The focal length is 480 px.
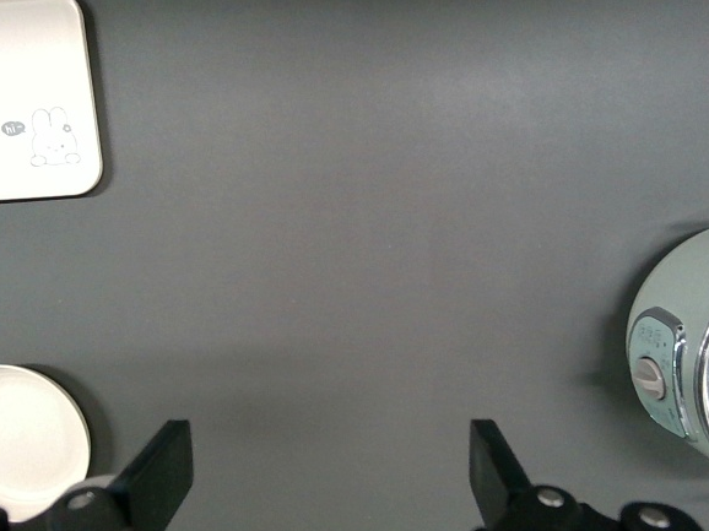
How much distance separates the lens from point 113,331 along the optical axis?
561 mm

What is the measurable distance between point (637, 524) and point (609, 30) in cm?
53.1

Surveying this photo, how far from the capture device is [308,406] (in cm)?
56.0

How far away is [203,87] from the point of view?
20.37 inches

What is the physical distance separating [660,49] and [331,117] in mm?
346

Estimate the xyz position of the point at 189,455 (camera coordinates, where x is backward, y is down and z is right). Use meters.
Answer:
(-0.157, 0.063, -0.055)

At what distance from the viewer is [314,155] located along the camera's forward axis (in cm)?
52.0

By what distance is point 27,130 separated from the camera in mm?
532

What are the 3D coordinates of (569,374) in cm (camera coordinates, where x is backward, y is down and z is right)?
(-53.7, 12.4, 24.5)

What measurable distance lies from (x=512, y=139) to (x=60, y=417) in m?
0.62

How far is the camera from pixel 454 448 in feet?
1.82

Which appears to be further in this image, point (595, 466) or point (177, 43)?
point (595, 466)

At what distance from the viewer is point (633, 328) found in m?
0.48

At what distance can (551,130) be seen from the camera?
50.3cm

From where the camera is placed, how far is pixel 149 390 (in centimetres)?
56.9

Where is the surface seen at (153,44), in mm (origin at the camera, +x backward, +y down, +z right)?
(-515, -241, -219)

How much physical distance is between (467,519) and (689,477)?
26.1 cm

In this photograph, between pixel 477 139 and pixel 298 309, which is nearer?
pixel 477 139

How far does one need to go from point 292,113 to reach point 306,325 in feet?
0.78

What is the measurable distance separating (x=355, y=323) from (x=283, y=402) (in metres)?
0.13

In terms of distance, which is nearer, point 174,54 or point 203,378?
point 174,54
